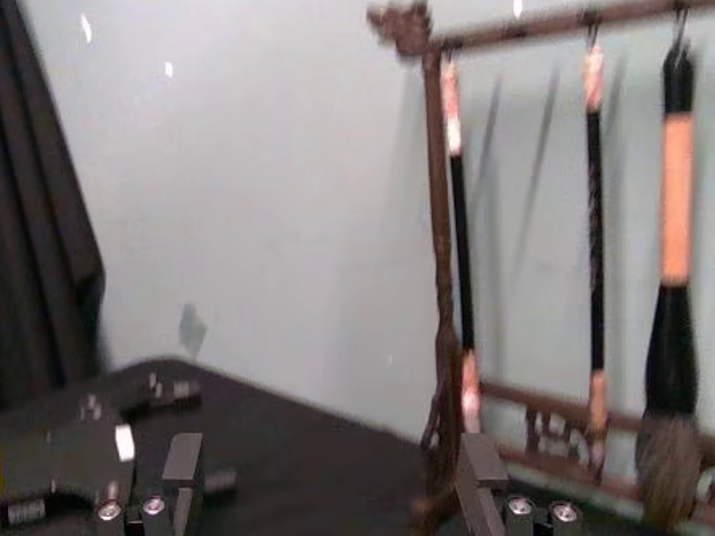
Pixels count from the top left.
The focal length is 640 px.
camera depth of the point at column 408, row 105	507 mm.
camera-to-point at column 577, row 243 distance	447 mm.
nearer item, the point at column 60, row 501 vs the point at column 479, row 324	The point at column 60, row 501.
camera-to-point at column 575, row 531 distance	137 mm.
nearer of the point at column 94, row 440 and the point at column 395, row 245	The point at column 94, row 440.
